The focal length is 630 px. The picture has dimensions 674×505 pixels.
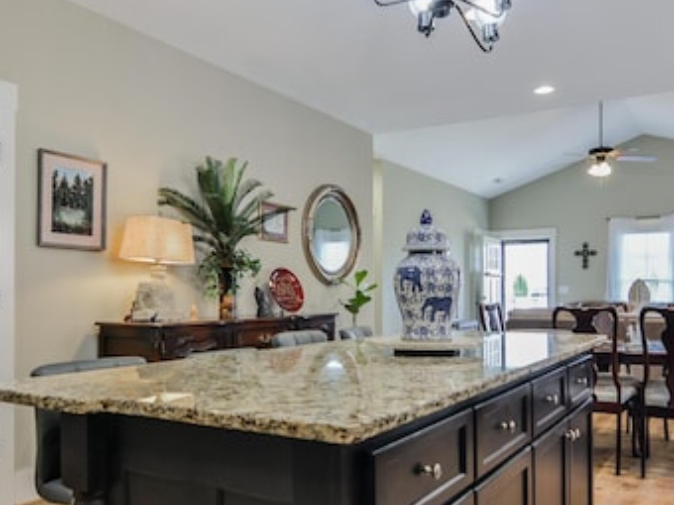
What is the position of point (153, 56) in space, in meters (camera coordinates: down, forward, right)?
(-1.23, 4.06, -1.15)

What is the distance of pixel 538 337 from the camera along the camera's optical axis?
109 inches

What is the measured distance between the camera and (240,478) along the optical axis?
3.59 feet

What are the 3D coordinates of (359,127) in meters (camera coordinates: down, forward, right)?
(-1.19, 6.15, 0.22)

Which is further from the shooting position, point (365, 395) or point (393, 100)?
point (393, 100)

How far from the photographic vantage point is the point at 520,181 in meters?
10.8

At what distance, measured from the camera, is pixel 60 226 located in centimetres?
342

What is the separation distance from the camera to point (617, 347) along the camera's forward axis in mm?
3812

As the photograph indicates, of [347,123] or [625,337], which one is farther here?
[347,123]

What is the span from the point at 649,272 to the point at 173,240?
8.63 m

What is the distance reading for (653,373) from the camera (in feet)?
14.4

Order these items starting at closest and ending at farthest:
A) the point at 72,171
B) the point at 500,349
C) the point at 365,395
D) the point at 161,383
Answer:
the point at 365,395 → the point at 161,383 → the point at 500,349 → the point at 72,171

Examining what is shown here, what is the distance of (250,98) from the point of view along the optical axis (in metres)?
4.83

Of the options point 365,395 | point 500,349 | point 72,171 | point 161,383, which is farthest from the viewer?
point 72,171

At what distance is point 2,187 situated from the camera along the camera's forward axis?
3.17 metres

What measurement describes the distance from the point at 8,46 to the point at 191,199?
1373 millimetres

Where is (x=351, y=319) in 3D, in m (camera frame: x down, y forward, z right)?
(0.66, 6.05, 0.15)

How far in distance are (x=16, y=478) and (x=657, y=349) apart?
3845 millimetres

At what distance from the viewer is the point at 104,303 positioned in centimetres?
363

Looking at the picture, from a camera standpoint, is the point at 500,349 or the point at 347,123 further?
the point at 347,123

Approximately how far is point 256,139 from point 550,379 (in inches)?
133

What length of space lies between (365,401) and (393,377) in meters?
0.34

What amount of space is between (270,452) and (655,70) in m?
4.66
